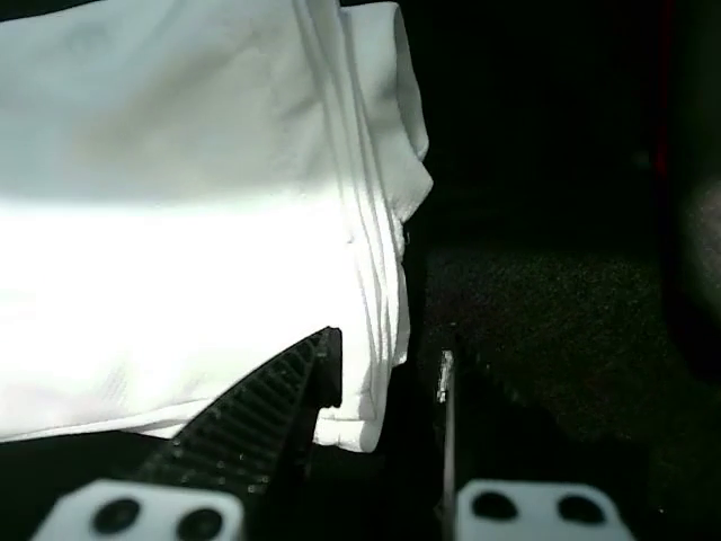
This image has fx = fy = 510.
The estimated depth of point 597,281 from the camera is 168 millimetres.
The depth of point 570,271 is 169 millimetres.
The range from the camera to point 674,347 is 168 millimetres.
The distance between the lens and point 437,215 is 172 millimetres.
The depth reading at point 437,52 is 166 millimetres.
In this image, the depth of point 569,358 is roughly 172 millimetres.
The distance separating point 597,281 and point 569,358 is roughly 28 millimetres.
